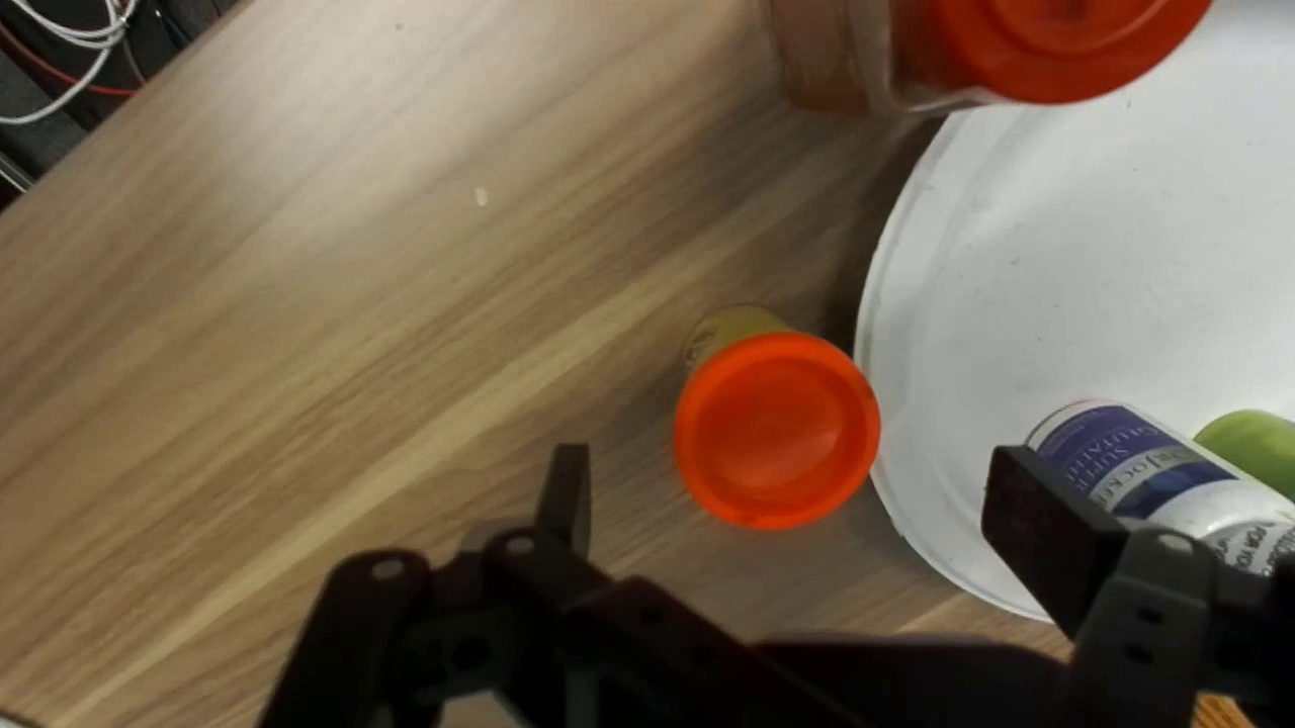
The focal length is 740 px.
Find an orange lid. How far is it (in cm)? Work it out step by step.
Position in the image: (775, 416)
Opposite edges: (678, 463), (874, 398)
Size in pixels = sqrt((874 - 678)^2 + (463 - 398)^2) = 206 px
True size ≈ 5.0 cm
Distance from the camera = focal length * true size / size in pixels = 740 * 5.0 / 206 = 18.0 cm
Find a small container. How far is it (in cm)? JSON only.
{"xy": [883, 57], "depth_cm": 12.4}
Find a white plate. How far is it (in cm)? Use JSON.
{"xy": [1081, 276], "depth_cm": 22.6}
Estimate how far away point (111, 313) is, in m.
0.22
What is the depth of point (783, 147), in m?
0.21
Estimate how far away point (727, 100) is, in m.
0.20
